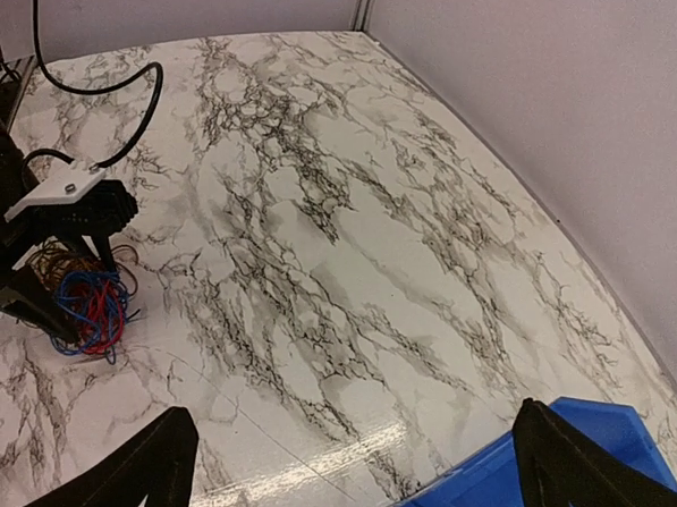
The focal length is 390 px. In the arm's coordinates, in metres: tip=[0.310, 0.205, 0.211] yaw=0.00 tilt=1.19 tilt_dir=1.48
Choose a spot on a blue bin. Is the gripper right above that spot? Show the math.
Blue bin: at (490, 490)
Going straight down, the gripper lands at: (290, 488)
Gap right in the picture ≈ 0.159 m
Gap up in the picture ≈ -0.007 m
Picture right, in the arm's axes = (cos(yaw), sin(yaw)) = (cos(0.00), sin(0.00)) = (1.000, 0.000)
Picture up, in the arm's axes = (-sin(yaw), cos(yaw)) = (0.000, 1.000)
Move = gap right × picture right + gap up × picture up = 0.159 × (1.000, 0.000) + (-0.007) × (0.000, 1.000) = (0.159, -0.007) m
New position = tip + move = (0.310, 0.205) + (0.159, -0.007) = (0.469, 0.198) m
Length of the move = √(0.159² + (-0.007)²) = 0.159 m
Lined up (within 0.02 m)? 0.159 ≥ 0.02, so no
